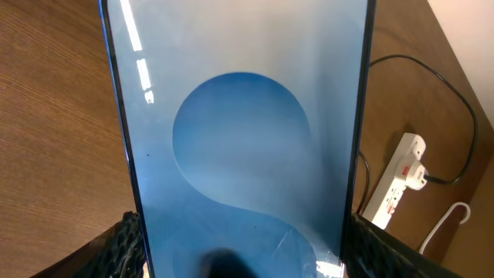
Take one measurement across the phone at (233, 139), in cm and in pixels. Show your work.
Actual size ≈ 8.0 cm
Edges: (124, 139), (359, 139)
Apparent size = 359 - 124 = 235 px
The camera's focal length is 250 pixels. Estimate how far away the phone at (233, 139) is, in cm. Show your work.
Depth = focal length * actual size / apparent size = 250 * 8.0 / 235 = 8.5 cm
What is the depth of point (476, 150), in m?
0.707
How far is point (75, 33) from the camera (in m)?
0.239
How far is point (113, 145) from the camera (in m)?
0.272
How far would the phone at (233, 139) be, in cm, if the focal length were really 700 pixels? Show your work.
Depth = focal length * actual size / apparent size = 700 * 8.0 / 235 = 23.8 cm
